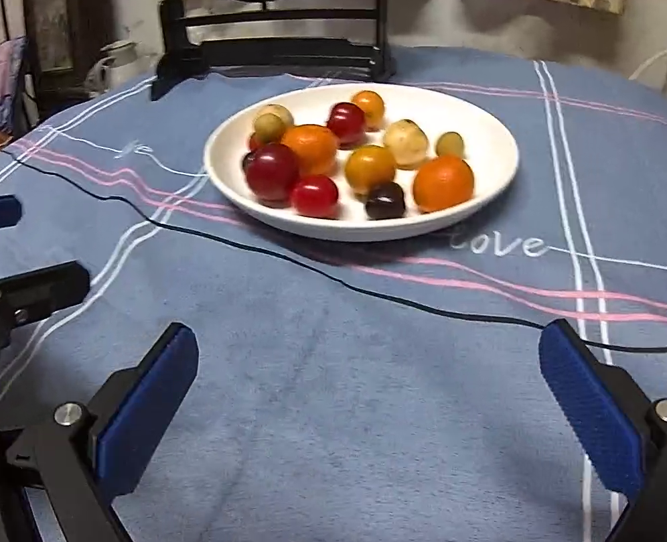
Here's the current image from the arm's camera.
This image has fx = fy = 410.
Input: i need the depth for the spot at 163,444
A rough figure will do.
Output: 171 mm
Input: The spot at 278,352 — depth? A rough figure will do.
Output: 211 mm
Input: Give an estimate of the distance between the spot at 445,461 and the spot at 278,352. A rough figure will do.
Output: 99 mm
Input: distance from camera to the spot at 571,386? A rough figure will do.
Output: 86 mm
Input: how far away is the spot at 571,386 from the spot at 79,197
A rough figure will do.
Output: 403 mm
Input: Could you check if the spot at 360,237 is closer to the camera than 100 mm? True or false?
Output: false
